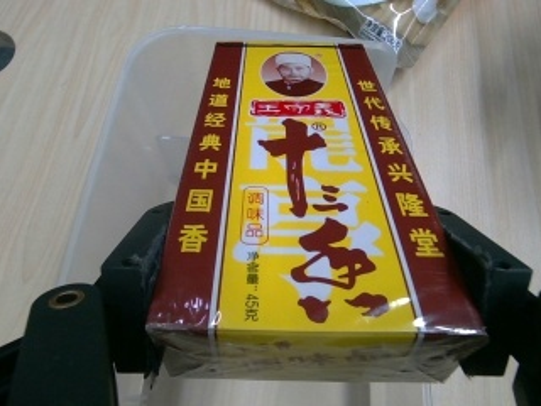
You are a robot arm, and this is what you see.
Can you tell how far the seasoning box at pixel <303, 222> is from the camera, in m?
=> 0.074 m
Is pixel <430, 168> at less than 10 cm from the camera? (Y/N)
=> N
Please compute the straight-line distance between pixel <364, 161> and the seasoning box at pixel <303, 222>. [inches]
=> 0.9 in
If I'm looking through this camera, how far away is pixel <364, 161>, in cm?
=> 8.6 cm
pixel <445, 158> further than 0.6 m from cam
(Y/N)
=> N
